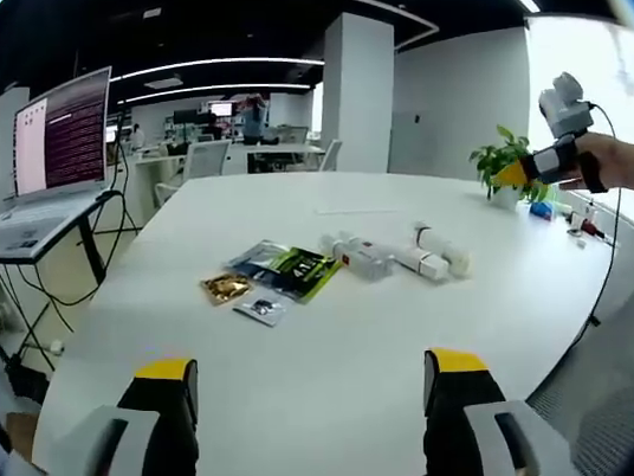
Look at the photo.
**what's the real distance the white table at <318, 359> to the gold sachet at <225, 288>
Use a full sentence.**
The distance separating the white table at <318, 359> and the gold sachet at <225, 288> is roughly 17.1 centimeters.

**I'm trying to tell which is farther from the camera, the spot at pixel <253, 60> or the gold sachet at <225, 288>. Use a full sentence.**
Between the gold sachet at <225, 288> and the spot at pixel <253, 60>, the one that lies farther from the camera is the spot at pixel <253, 60>.

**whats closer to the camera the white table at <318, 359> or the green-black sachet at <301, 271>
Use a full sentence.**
Measured from the camera, the closer of the white table at <318, 359> and the green-black sachet at <301, 271> is the white table.

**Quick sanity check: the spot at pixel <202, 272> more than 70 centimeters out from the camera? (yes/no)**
No.

